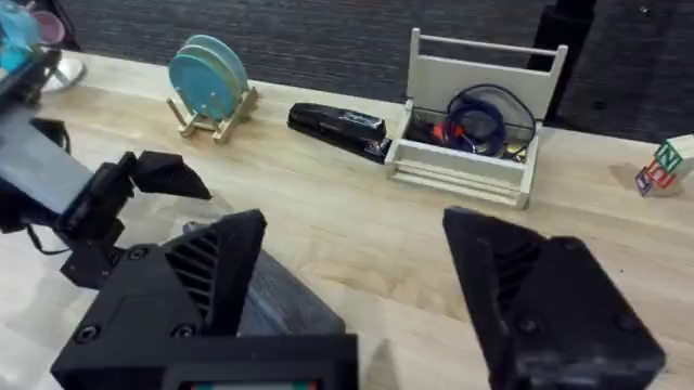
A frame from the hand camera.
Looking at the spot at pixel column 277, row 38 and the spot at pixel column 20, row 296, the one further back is the spot at pixel column 277, row 38.
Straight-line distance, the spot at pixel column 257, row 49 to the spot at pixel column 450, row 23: 109.1 centimetres.
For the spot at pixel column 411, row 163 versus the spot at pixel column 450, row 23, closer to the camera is the spot at pixel column 411, row 163.
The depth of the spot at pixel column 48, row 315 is 51.2 centimetres.
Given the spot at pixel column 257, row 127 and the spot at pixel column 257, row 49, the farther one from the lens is the spot at pixel column 257, row 49.
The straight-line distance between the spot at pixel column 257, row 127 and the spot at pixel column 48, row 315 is 38.6 centimetres.
